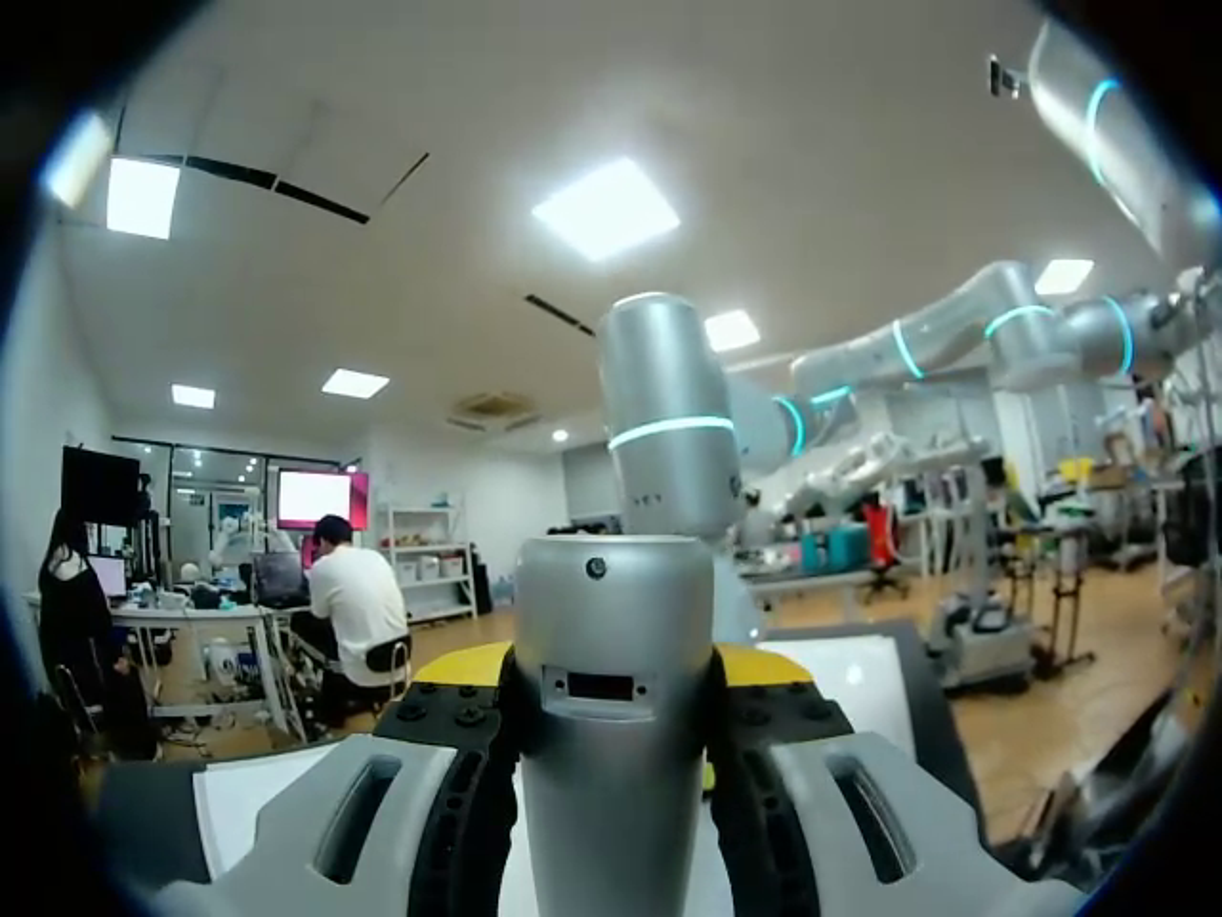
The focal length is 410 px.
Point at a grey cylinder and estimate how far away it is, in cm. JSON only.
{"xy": [673, 444], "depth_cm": 27.4}
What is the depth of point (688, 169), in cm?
154.1
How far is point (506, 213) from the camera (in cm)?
172.6
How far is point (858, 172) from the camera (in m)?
1.413
